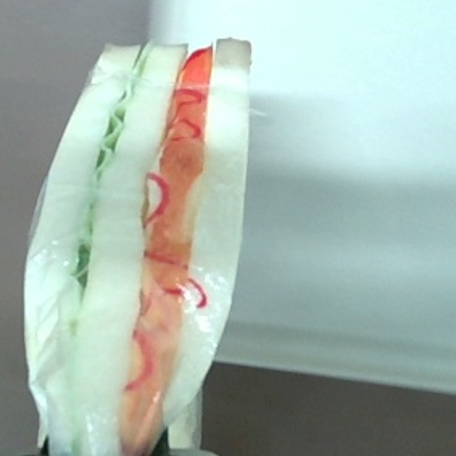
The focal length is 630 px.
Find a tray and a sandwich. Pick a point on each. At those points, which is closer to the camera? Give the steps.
Tray: pixel (418, 100), depth ≈ 28.0 cm
Sandwich: pixel (136, 310), depth ≈ 12.5 cm
Comparison: 12.5 < 28.0
Closer to the camera: sandwich
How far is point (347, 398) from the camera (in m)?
0.322
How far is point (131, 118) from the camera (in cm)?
15.4
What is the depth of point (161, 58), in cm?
17.0
